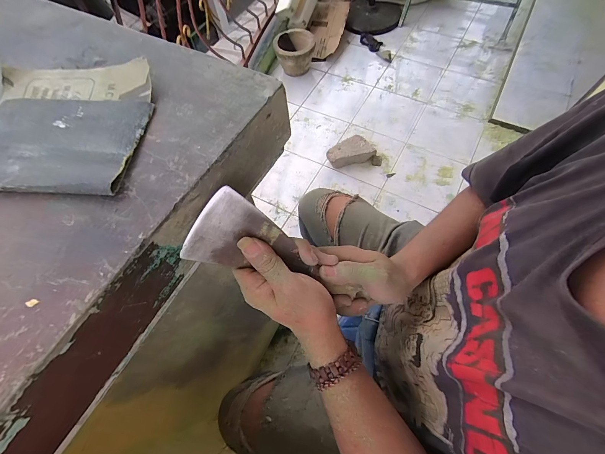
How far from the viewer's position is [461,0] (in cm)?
187.5

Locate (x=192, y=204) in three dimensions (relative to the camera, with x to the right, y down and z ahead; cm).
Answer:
(-8.3, -1.7, 21.3)

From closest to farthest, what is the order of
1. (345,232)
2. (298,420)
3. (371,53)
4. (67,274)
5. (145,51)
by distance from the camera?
(67,274), (145,51), (298,420), (345,232), (371,53)

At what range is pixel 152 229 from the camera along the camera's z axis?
0.190 metres

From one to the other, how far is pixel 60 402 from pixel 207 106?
236mm

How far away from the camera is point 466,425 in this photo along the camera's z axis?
0.698 ft

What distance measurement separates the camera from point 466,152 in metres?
1.371

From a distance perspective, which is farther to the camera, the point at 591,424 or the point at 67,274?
the point at 67,274

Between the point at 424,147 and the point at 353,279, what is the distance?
1.315m

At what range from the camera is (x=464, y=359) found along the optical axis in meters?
0.227

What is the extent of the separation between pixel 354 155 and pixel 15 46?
1.138 metres

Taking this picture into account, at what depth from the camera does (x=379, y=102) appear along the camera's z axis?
150.0cm

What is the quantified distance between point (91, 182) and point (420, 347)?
320 millimetres

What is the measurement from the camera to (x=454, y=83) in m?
1.619

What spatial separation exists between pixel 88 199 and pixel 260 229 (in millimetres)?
126

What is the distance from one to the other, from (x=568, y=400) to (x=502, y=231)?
13.0 centimetres

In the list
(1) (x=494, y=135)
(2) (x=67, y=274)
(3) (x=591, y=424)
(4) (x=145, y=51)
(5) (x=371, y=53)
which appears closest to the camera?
(3) (x=591, y=424)

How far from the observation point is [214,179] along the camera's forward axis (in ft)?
0.729

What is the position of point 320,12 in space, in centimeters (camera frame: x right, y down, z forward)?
(10.5, -127.5, 167.2)

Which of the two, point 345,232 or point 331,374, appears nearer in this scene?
point 331,374

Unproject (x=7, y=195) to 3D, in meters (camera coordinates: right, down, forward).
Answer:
(-0.214, -0.023, 0.205)

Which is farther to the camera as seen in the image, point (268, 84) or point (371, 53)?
point (371, 53)

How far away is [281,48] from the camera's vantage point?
1455mm
